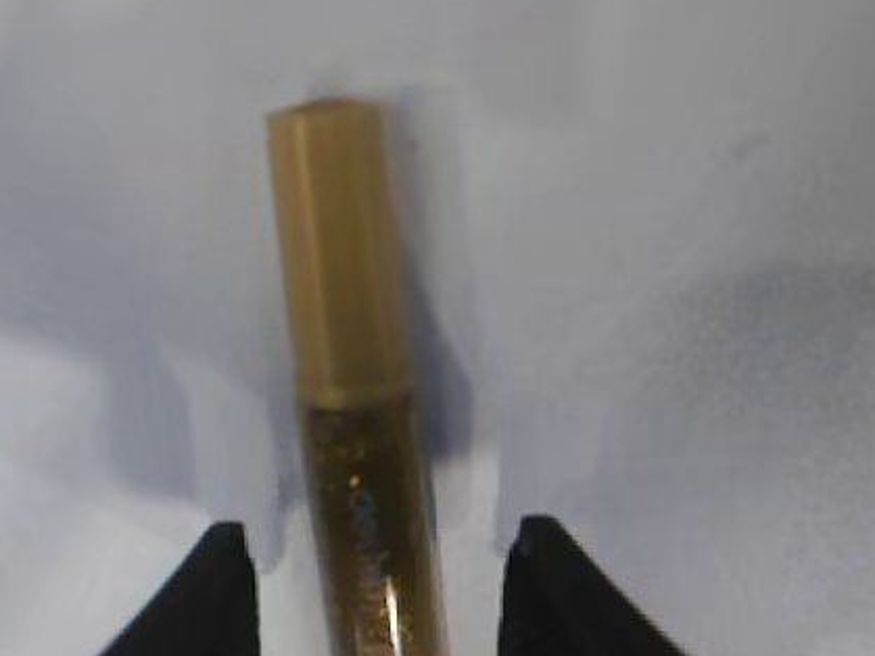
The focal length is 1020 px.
The sideways correction needed to align the end effector with the tube located at x=337, y=270 is 4 millimetres left.
For the jaws to point directly at the tube located at x=337, y=270, the camera frame direction is up.
The tube located at x=337, y=270 lies at roughly 110 millimetres from the camera.
